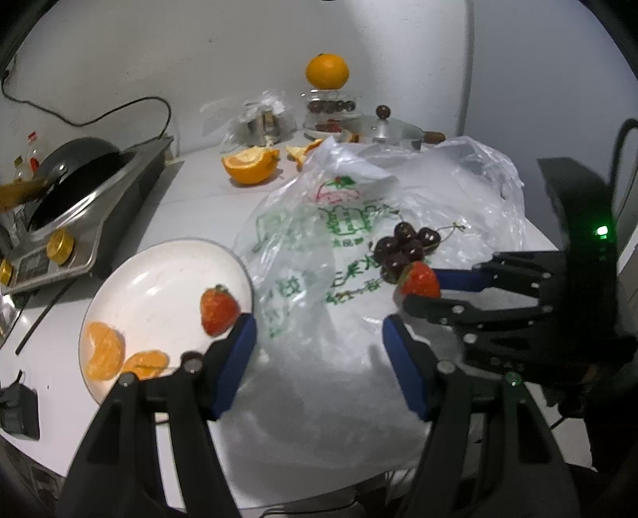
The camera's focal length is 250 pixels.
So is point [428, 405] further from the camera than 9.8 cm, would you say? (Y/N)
N

